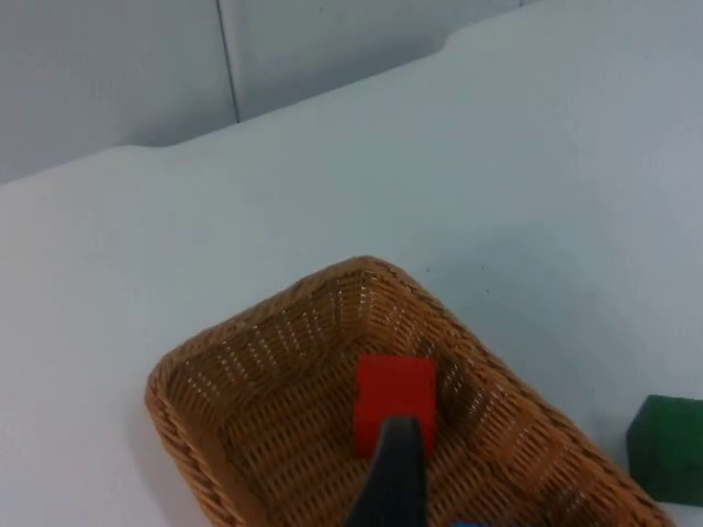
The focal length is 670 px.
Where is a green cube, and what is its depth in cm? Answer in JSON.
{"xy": [669, 446], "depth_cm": 40.8}
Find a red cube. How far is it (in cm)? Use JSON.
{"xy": [394, 394], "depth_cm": 41.9}
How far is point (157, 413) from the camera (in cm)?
40.7
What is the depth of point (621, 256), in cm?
57.9
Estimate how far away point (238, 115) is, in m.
0.74
